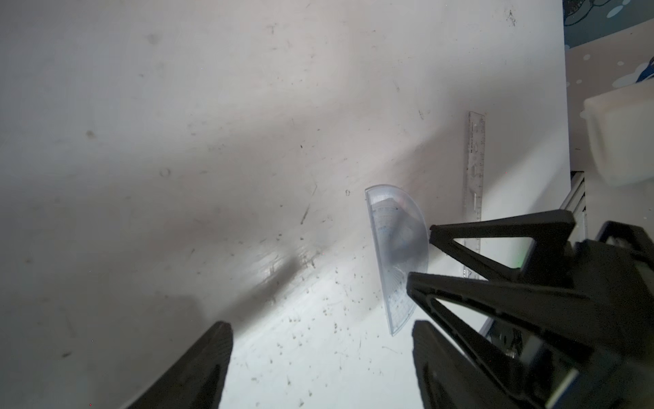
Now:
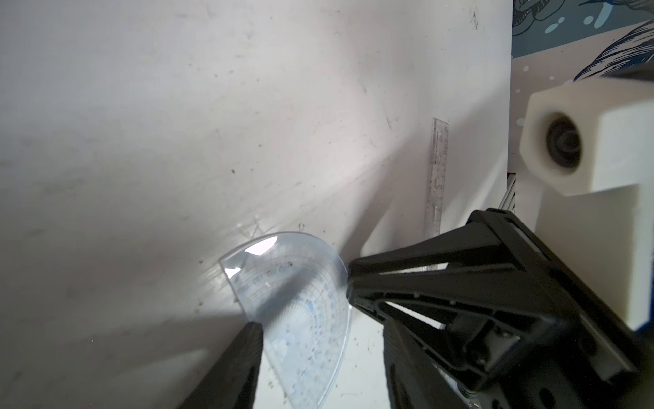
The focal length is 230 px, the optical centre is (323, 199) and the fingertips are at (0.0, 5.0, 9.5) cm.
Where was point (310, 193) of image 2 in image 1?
[354, 167]
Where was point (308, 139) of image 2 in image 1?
[352, 127]
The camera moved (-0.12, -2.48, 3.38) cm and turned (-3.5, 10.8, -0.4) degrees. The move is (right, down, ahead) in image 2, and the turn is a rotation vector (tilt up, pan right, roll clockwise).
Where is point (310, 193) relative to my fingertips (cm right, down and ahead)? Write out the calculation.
In image 1: (354, 167)
Lens distortion: small
Corrected for the turn = (354, 167) rotated by (3.5, -10.8, 0.4) degrees = (311, 153)
Disparity in y = 153 - 193 = -40 px
Pixels from centre = 153 - 199 = -46 px
Depth = (focal length × move down - pixels from centre × move ahead) / disparity = (230 × (-2.48) - (-46) × 3.38) / (-40) = (-570.4 - (-155.48)) / (-40) = -414.92 / (-40) = 10.4 cm
Right of the camera = (x - centre x) × depth / focal length = (310 - 323) × 10.4 / 230 = -0.6 cm
Down from the camera = (y - centre y) × depth / focal length = (193 - 199) × 10.4 / 230 = -0.3 cm
Offset = (right, down, depth) - fingertips = (-0.6, -0.3, 10.4) - (0.0, 5.0, 9.5) = (-0.6, -5.3, 0.9) cm
Between the fingers? no
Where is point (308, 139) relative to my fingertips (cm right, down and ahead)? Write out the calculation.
In image 1: (352, 127)
Lens distortion: small
Corrected for the turn = (352, 127) rotated by (3.5, -10.8, 0.4) degrees = (309, 112)
Disparity in y = 112 - 139 = -27 px
Pixels from centre = 112 - 199 = -87 px
Depth = (focal length × move down - pixels from centre × move ahead) / disparity = (230 × (-2.48) - (-87) × 3.38) / (-27) = (-570.4 - (-294.06)) / (-27) = -276.34 / (-27) = 10.2 cm
Right of the camera ≈ -0.7 cm
Down from the camera ≈ -2.5 cm
Offset = (right, down, depth) - fingertips = (-0.7, -2.5, 10.2) - (0.0, 5.0, 9.5) = (-0.7, -7.5, 0.7) cm
Between the fingers? no
